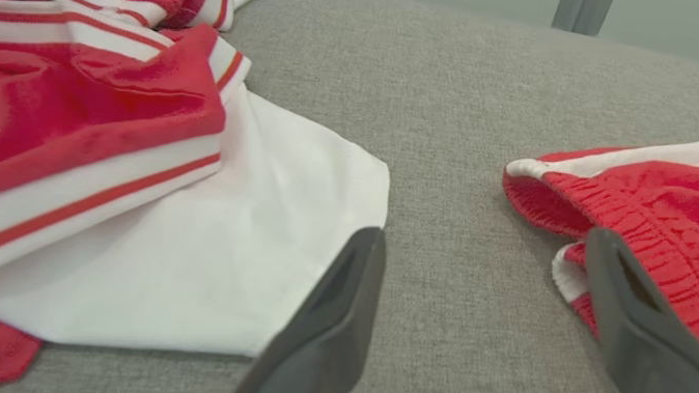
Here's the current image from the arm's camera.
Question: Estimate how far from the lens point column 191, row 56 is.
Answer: 20.4 centimeters

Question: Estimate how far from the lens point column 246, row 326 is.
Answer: 15.6 centimeters

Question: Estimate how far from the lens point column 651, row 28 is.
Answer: 64.2 centimeters

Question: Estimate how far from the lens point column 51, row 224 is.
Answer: 16.1 centimeters

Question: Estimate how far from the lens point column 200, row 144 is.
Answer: 19.2 centimeters

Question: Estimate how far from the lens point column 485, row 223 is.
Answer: 20.0 centimeters

